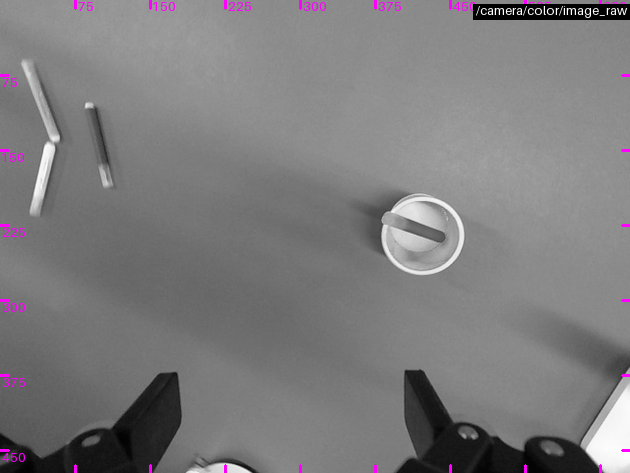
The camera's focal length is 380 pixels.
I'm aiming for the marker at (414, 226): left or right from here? Right.
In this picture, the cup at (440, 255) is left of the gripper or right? Right.
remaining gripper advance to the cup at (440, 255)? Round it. 30 cm.
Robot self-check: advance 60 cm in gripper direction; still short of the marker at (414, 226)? No.
